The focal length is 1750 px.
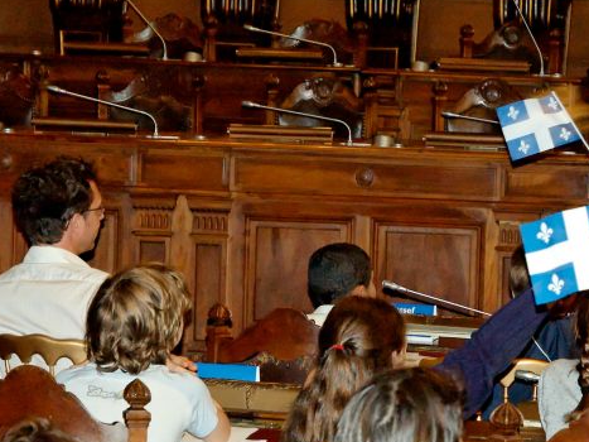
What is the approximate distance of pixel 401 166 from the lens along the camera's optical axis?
22.4 ft

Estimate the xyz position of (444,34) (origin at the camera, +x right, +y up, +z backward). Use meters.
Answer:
(0.93, 1.15, -10.78)

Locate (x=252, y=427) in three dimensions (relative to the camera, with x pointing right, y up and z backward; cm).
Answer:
(-9, -45, -383)

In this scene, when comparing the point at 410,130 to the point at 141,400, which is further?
the point at 410,130

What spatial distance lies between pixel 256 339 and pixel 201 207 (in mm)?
2477

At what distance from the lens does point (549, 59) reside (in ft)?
32.0

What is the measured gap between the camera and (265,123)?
353 inches

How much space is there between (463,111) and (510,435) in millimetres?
4837

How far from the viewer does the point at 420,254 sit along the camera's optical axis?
22.3ft

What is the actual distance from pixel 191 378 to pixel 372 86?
4884mm

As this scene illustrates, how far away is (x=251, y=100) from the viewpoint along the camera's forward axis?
366 inches

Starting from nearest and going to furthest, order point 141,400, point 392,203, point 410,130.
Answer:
point 141,400
point 392,203
point 410,130

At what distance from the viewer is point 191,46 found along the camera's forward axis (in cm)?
988

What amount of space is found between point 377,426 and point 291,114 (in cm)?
557

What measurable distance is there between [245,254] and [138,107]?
4.41 feet

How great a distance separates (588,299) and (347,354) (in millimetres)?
596

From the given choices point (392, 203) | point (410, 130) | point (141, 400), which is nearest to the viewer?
point (141, 400)

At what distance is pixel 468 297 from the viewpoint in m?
6.74

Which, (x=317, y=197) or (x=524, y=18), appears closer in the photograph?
(x=317, y=197)

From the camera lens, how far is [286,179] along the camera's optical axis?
22.6 ft

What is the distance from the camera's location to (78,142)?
7.01 meters

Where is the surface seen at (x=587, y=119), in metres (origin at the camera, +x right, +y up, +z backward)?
(1.56, 0.54, -9.27)

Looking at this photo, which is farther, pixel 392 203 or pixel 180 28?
pixel 180 28
